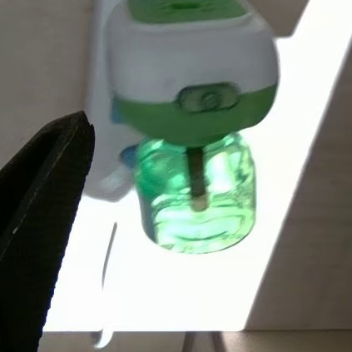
Q: How much larger is the depth of the point at (315,235) than that of the point at (84,16)?
[A] 0.242 meters
[B] 0.147 meters
[C] 0.089 meters
[D] 0.054 meters
A: C
Q: depth of the point at (98,291)
[A] 0.324 meters
[B] 0.494 meters
A: A
Q: I'd like the distance from the camera to the point at (286,140).
[A] 0.700 meters
[B] 0.453 meters
[C] 1.083 meters
[D] 0.292 meters
A: D
Q: Measure the point at (84,16) to the point at (286,140), straight line.
[A] 0.217 meters
[B] 0.123 meters
[C] 0.382 meters
A: B
